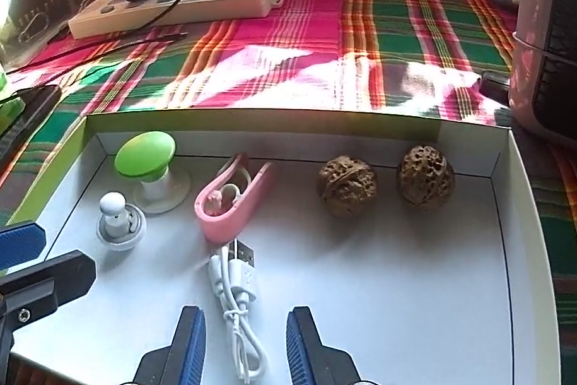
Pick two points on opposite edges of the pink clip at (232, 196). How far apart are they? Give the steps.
Actual size ≈ 2.5 cm
Opposite edges: (212, 181), (254, 212)
Size in pixels = √((254 - 212)² + (212 - 181)²) = 52 px
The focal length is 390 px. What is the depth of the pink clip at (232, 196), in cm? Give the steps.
Distance from the camera = focal length × actual size / size in pixels = 390 × 2.5 / 52 = 18.8 cm
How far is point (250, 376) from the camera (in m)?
0.138
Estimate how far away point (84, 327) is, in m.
0.170
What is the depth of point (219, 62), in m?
0.296
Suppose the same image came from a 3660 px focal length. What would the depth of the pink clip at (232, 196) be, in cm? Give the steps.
Distance from the camera = focal length × actual size / size in pixels = 3660 × 2.5 / 52 = 176.0 cm
